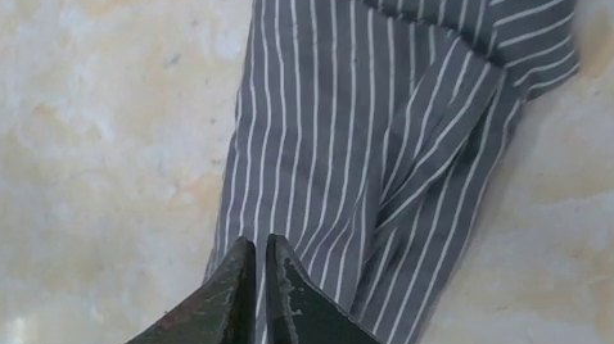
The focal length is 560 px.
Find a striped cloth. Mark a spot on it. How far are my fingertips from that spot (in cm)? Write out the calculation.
Where the fingertips would meet: pixel (261, 247), depth ~ 14.9 cm
Striped cloth: pixel (410, 28), depth ~ 17.7 cm
Forward = object depth - fingertip depth = 17.7 - 14.9 = 2.8 cm
Right of the fingertips ~ 4.7 cm
Down from the fingertips ~ -6.6 cm
Total distance = sqrt(forward**2 + right**2 + down**2) = sqrt(2.8**2 + 4.7**2 + (-6.6)**2) = 8.6 cm
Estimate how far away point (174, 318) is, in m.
0.089
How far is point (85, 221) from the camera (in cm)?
30.2
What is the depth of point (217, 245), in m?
0.249
